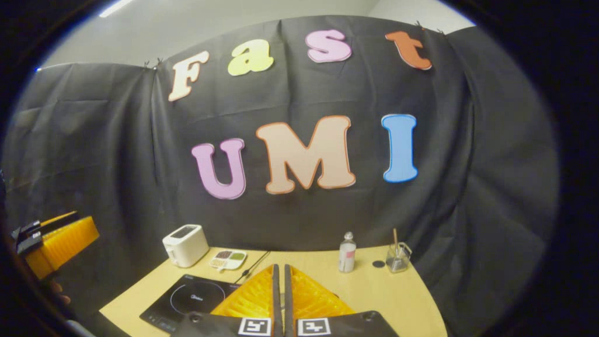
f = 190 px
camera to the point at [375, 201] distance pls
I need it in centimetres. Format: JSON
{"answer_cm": 72.6}
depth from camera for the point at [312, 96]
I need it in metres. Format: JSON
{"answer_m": 0.702}
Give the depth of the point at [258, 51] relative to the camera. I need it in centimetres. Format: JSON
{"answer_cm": 70.9}
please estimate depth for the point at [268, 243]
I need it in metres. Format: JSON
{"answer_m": 0.800}
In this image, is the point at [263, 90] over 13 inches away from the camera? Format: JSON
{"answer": true}
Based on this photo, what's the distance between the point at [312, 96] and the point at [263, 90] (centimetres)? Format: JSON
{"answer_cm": 20.8}
